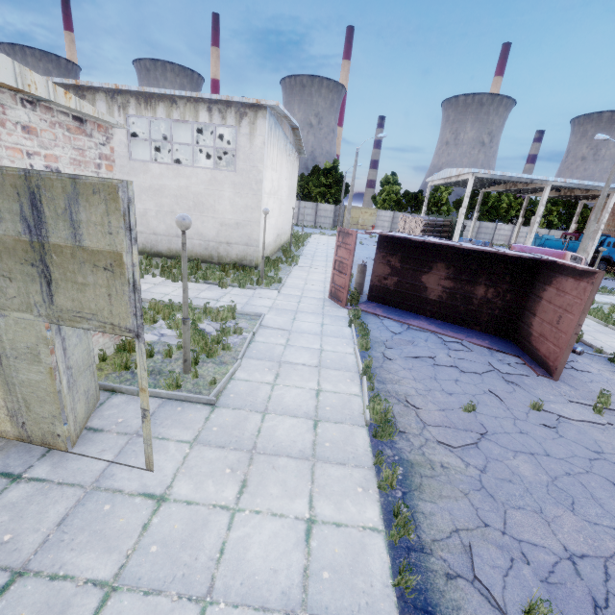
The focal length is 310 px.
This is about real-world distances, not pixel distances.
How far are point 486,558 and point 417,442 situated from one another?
6.57ft

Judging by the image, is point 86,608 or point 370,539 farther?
point 370,539

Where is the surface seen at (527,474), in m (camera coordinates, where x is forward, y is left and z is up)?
(5.24, -3.74, -2.84)

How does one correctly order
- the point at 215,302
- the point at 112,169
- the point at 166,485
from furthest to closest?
the point at 215,302 > the point at 112,169 > the point at 166,485

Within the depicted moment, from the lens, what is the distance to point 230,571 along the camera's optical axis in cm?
343

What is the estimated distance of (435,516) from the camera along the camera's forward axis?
432 cm

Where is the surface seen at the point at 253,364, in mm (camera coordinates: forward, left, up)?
(7633, 1348, -1419)

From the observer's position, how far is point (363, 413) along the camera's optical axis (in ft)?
20.5

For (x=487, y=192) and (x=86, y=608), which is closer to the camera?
(x=86, y=608)

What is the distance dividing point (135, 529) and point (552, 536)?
5483 millimetres

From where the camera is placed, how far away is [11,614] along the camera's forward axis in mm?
2906

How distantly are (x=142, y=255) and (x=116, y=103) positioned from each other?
24.3ft

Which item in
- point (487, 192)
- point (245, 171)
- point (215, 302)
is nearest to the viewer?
point (215, 302)

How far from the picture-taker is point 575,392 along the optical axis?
315 inches

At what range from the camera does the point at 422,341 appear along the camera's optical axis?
33.3 ft

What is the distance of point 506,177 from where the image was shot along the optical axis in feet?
92.5

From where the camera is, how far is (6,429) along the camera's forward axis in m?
4.56

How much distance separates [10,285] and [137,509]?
322 cm

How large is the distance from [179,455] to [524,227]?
216 feet

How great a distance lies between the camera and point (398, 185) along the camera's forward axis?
2416 inches

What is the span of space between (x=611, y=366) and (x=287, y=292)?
38.2 feet

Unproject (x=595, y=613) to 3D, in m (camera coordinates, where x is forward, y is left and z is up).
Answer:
(3.43, -3.21, -3.41)

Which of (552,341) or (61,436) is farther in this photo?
(552,341)
